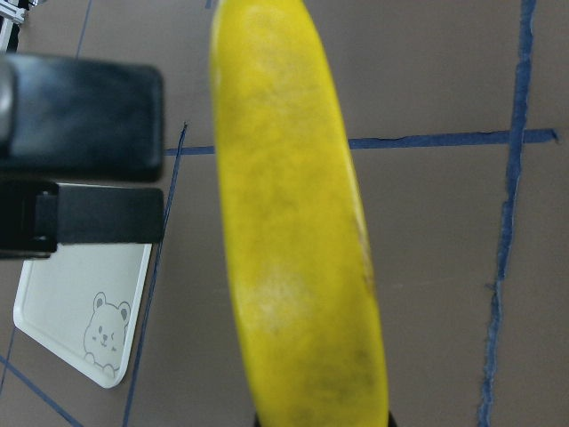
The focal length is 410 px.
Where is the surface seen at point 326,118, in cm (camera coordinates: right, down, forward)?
(1.1, -2.5, 10.8)

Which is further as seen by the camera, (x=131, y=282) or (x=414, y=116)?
(x=131, y=282)

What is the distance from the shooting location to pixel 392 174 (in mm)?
353

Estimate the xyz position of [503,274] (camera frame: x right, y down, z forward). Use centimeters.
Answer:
(15.3, 4.4, 28.8)

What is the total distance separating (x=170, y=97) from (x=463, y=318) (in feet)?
1.56

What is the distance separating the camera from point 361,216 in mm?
105

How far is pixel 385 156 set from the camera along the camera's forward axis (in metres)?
0.36

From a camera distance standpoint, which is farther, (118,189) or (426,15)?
(426,15)

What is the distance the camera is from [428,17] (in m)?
0.36

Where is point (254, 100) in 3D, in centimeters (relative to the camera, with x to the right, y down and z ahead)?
(-0.8, -2.9, 10.7)

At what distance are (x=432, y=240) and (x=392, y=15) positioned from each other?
0.21 m

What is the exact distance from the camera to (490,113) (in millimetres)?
312

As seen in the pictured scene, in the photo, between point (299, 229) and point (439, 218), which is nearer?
point (299, 229)

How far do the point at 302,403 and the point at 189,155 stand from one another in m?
0.47

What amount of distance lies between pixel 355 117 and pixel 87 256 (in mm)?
482

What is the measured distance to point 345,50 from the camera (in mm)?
409

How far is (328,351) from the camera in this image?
0.10 metres

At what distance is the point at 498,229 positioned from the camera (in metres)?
0.29

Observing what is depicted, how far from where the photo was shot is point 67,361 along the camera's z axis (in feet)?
2.03

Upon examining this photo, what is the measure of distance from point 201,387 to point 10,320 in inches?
21.72

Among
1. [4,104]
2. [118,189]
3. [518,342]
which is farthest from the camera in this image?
[518,342]

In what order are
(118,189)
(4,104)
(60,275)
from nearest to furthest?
(4,104) < (118,189) < (60,275)

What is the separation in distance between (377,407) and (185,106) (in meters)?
0.52
